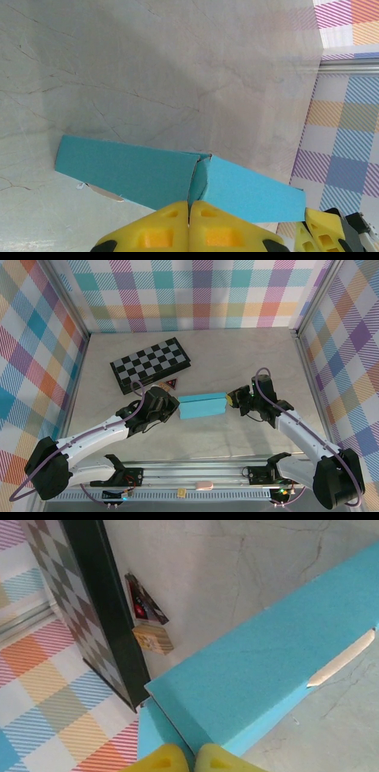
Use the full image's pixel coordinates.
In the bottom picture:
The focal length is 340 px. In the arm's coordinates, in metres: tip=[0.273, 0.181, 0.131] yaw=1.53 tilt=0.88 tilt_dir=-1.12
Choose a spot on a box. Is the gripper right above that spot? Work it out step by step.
Box: pixel (285, 645)
Spot straight below the gripper: (223, 735)
Gap right in the picture: about -0.005 m (measured parallel to the ground, though from here the point appears right of the landing spot)
Gap up in the picture: about 0.007 m
Picture right, in the arm's axes = (cos(yaw), sin(yaw)) = (cos(1.53), sin(1.53)) = (0.041, 0.999)
Picture up, in the arm's axes = (-sin(yaw), cos(yaw)) = (-0.999, 0.041)
Move = gap right * picture right + gap up * picture up = -0.005 * (0.041, 0.999) + 0.007 * (-0.999, 0.041) = (-0.007, -0.005) m
Target = tip + move = (0.273, 0.181) + (-0.007, -0.005) = (0.266, 0.176) m
Length of the move = sqrt((-0.007)^2 + (-0.005)^2) = 0.009 m
Lined up (within 0.02 m)? 0.009 < 0.02, so yes
